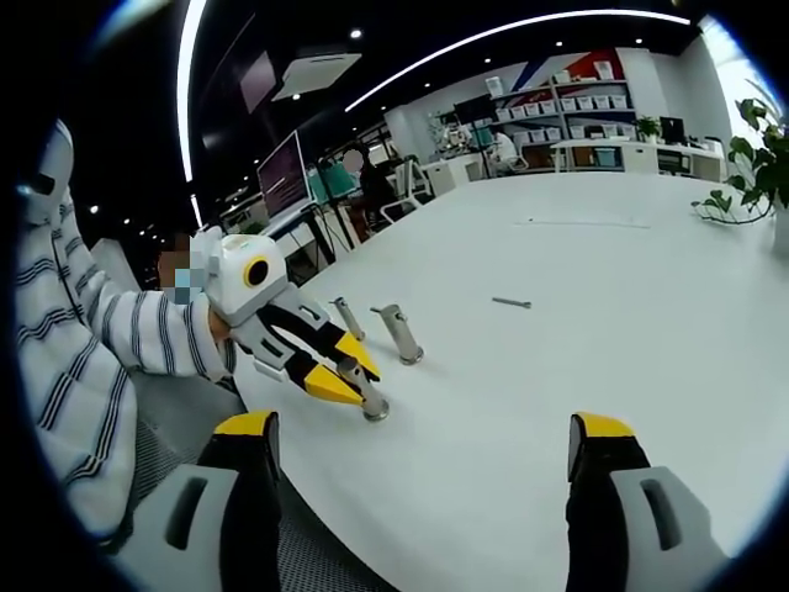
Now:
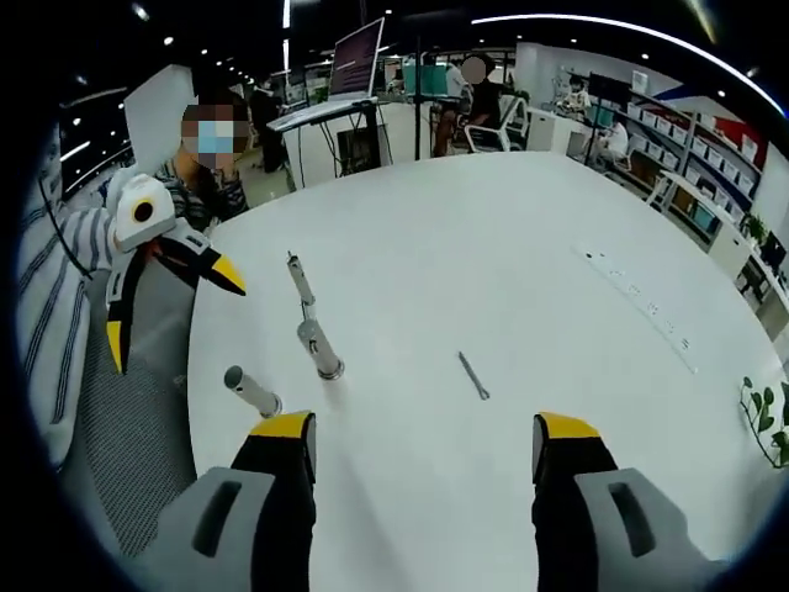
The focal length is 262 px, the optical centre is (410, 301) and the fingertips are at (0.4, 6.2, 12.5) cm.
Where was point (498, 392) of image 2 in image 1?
[536, 300]
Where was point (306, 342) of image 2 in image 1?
[393, 317]
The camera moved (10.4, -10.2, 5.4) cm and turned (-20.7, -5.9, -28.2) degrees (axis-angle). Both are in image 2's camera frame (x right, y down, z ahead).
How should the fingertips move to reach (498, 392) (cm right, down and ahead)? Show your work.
In image 1: (536, 300)
Lens distortion: small
Without the rotation = (536, 300) rotated by (20.7, 5.9, 28.2) degrees = (582, 276)
Disparity in y = 276 - 392 = -116 px
Pixels from centre = 276 - 301 = -25 px
Depth = (focal length × move down - pixels from centre × move ahead) / disparity = (262 × (-10.2) - (-25) × 5.4) / (-116) = (-2672.4 - (-135)) / (-116) = -2537.4 / (-116) = 21.9 cm
Right of the camera ≈ 8.0 cm
Down from the camera ≈ 8.3 cm
Offset = (right, down, depth) - fingertips = (8.0, 8.3, 21.9) - (0.4, 6.2, 12.5) = (7.6, 2.1, 9.4) cm
Between the fingers? no
